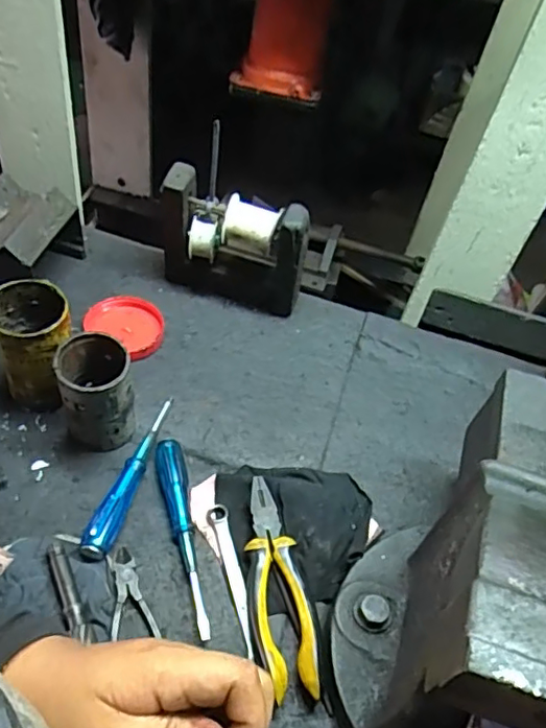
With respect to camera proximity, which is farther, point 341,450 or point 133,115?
point 133,115

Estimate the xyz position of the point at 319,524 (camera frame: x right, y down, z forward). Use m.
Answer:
(0.042, 0.152, 0.554)

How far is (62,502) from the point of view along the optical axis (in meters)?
0.56

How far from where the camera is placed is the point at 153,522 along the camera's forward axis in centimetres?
55.6

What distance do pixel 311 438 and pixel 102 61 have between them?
82.5 centimetres

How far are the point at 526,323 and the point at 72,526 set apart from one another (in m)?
0.57

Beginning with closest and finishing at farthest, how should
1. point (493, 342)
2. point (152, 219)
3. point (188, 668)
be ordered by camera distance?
point (188, 668), point (493, 342), point (152, 219)

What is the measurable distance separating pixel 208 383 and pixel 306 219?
203 millimetres

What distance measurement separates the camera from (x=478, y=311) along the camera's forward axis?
0.76 metres

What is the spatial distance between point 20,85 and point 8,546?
0.67 m

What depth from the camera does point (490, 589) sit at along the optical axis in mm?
270

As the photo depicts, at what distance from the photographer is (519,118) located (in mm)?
732

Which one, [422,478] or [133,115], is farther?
[133,115]

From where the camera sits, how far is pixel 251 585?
0.50 meters

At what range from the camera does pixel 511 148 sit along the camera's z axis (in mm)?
757

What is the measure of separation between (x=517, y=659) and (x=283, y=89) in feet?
2.56

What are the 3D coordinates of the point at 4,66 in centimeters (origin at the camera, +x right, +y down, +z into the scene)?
(-37.4, -40.3, 86.2)

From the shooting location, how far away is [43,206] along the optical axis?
71.0 cm

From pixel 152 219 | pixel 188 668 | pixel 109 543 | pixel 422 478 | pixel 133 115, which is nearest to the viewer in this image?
pixel 188 668

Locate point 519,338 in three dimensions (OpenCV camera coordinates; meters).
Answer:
(0.293, -0.024, 0.766)

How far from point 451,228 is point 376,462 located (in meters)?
0.37

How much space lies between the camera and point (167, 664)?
242 mm

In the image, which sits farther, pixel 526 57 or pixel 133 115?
pixel 133 115
